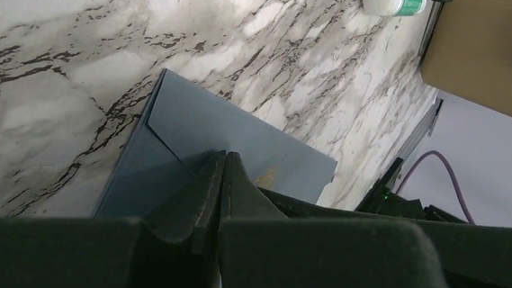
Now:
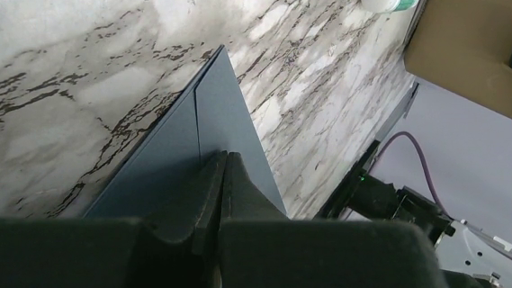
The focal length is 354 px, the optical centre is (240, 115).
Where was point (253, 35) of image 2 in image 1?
[247, 31]
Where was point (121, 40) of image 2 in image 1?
[112, 23]
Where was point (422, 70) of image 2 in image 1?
[441, 81]
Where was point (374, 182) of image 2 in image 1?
[399, 199]
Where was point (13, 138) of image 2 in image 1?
[8, 108]
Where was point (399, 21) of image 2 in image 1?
[409, 30]
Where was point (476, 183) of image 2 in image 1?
out of view
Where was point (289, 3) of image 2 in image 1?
[284, 1]
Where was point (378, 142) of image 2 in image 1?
[401, 160]
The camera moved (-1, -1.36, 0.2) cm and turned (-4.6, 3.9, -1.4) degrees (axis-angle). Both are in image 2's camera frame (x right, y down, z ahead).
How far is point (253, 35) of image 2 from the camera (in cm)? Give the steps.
Match in image 1: (247, 31)
Lens distortion: small
Without the rotation = (247, 31) rotated by (4.6, -3.9, 1.4) degrees = (225, 0)
Parallax in y = 0 - 35 = -35 px
Pixels from centre = 0 - 115 = -115 px
Depth = (focal length × move down - pixels from centre × move ahead) / parallax = (354 × (-1.36) - (-115) × 0.2) / (-35) = (-481.44 - (-23)) / (-35) = -458.44 / (-35) = 13.1 cm
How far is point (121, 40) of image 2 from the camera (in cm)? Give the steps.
Match in image 1: (112, 23)
Lens distortion: small
Without the rotation = (112, 23) rotated by (4.6, -3.9, 1.4) degrees = (83, -15)
Parallax in y = -15 - 40 = -55 px
Pixels from centre = -15 - 115 = -130 px
Depth = (focal length × move down - pixels from centre × move ahead) / parallax = (354 × (-1.36) - (-130) × 0.2) / (-55) = (-481.44 - (-26)) / (-55) = -455.44 / (-55) = 8.3 cm
